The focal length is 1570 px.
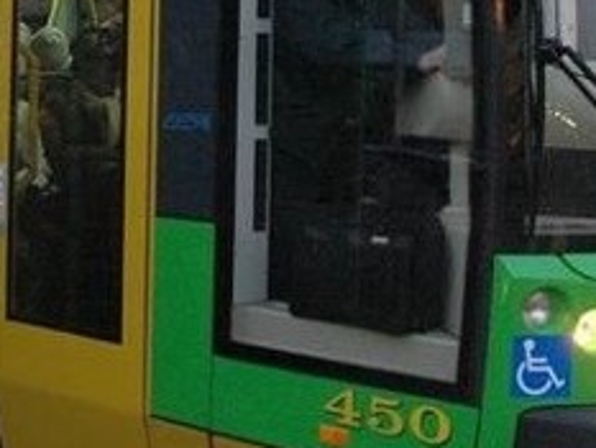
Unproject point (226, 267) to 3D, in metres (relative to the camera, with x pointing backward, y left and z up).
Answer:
(-4.05, 0.18, -0.11)

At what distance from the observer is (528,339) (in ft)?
11.8

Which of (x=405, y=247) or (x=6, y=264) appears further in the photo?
(x=6, y=264)

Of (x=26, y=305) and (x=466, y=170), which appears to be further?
(x=26, y=305)

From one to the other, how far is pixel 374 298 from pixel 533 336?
0.38 metres

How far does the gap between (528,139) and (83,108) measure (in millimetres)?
1409

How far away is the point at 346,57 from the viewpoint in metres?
3.90

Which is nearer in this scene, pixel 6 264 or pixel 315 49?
pixel 315 49

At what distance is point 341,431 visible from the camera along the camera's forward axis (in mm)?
3838

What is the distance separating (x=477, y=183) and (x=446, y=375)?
444 mm

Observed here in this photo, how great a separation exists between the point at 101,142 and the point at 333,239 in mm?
886

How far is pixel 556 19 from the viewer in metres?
3.71

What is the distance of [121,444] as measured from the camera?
172 inches

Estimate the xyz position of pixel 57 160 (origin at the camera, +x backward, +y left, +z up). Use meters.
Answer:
(-4.51, 0.70, 0.19)

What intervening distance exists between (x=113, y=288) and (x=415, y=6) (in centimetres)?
119

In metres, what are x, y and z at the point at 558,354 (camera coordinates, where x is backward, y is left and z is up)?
(-3.62, -0.58, -0.29)

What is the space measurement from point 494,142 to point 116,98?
3.93ft

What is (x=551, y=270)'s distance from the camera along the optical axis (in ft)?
11.9

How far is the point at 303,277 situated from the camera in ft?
12.8

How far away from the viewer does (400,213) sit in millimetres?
3788

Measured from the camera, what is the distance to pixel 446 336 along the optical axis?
3.67m
